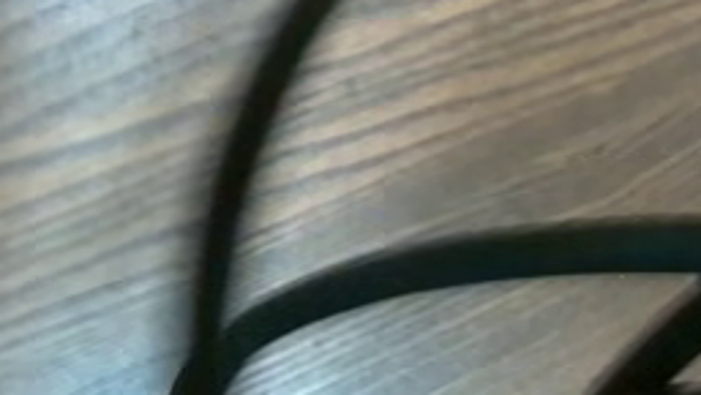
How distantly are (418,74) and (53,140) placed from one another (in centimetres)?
11.0

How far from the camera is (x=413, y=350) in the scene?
0.978 feet

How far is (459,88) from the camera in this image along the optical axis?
28.5 centimetres

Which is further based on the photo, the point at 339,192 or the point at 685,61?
the point at 685,61

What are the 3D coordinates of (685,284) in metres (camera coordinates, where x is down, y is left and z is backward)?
(0.034, -0.131, -0.338)

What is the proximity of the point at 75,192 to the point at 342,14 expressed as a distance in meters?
0.09

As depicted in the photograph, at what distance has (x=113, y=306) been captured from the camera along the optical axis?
257 millimetres

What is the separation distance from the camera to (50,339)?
0.25m

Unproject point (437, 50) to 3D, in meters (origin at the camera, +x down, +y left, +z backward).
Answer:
(-0.046, -0.028, -0.279)

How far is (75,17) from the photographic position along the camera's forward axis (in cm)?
23.8

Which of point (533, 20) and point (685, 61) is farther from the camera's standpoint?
point (685, 61)

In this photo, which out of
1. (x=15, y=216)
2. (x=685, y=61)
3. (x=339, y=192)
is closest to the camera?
(x=15, y=216)

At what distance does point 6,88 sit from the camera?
0.23 meters

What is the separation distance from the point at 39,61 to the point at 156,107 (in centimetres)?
3.2

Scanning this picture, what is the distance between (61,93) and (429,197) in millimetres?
117

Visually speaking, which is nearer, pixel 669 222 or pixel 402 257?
pixel 402 257

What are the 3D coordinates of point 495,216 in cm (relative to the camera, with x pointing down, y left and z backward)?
(0.7, -4.9, -30.0)

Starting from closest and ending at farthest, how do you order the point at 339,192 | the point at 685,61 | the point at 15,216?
the point at 15,216 < the point at 339,192 < the point at 685,61

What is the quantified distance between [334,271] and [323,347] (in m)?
0.03

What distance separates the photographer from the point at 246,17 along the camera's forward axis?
0.837 ft

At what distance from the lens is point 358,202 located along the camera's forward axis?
0.28 meters

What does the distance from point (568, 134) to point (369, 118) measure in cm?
7.5

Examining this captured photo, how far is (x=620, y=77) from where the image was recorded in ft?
1.01
